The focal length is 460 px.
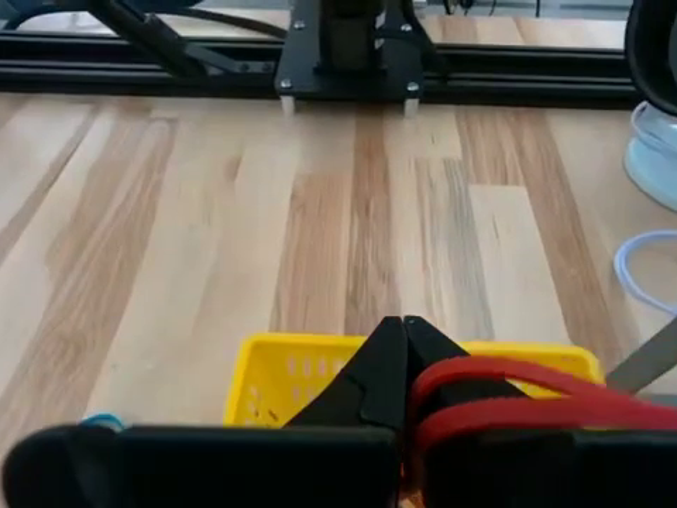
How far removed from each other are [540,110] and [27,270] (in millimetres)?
419

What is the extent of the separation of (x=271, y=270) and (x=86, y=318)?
11.1 cm

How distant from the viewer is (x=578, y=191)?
338mm

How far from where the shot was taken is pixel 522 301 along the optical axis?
0.278 metres

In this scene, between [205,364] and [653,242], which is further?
[653,242]

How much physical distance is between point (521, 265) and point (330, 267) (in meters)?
0.124

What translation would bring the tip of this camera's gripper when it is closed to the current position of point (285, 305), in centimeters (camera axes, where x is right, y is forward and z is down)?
(-4.7, 17.0, 1.2)

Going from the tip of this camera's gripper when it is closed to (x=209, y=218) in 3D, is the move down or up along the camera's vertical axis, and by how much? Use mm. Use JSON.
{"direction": "up", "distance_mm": 44}

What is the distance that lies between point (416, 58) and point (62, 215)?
314 millimetres

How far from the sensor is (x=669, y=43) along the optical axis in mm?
274

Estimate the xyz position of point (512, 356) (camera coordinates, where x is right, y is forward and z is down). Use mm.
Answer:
(76, 195, 44)

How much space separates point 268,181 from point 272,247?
65 millimetres

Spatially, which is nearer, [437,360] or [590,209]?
[437,360]

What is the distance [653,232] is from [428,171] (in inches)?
6.42

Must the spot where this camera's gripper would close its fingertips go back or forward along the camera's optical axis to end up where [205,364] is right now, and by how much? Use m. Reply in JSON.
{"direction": "forward", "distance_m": 0.147}

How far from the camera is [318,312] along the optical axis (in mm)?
275

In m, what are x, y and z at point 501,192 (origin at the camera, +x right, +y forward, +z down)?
(0.122, 0.338, -0.046)

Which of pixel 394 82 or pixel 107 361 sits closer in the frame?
pixel 107 361

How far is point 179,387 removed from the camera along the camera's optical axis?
247 mm

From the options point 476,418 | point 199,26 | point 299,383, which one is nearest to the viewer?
point 476,418

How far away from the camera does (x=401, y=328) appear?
9.6 centimetres

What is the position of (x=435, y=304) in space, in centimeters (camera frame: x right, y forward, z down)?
(5.9, 27.7, 3.1)

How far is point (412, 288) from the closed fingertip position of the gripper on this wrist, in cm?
17.9

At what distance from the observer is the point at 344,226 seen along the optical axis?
318 millimetres

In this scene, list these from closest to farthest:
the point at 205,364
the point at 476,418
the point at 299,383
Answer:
the point at 476,418 → the point at 299,383 → the point at 205,364

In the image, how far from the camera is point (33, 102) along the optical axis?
0.416 meters

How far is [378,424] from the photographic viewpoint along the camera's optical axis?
0.058 meters
